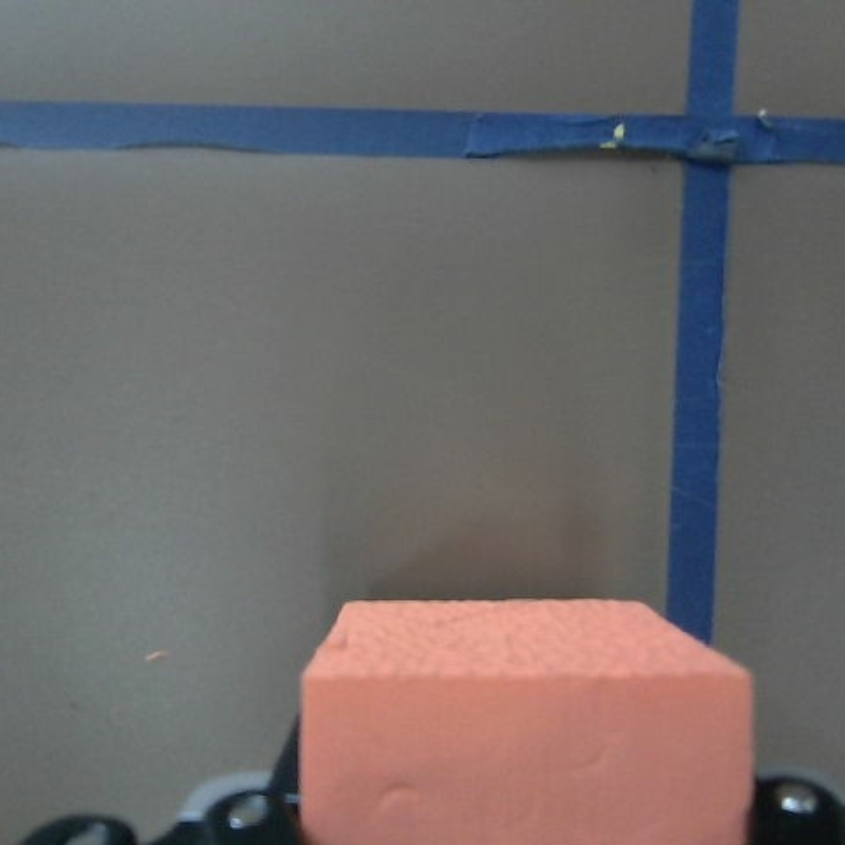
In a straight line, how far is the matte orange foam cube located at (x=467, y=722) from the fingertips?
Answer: 48 mm
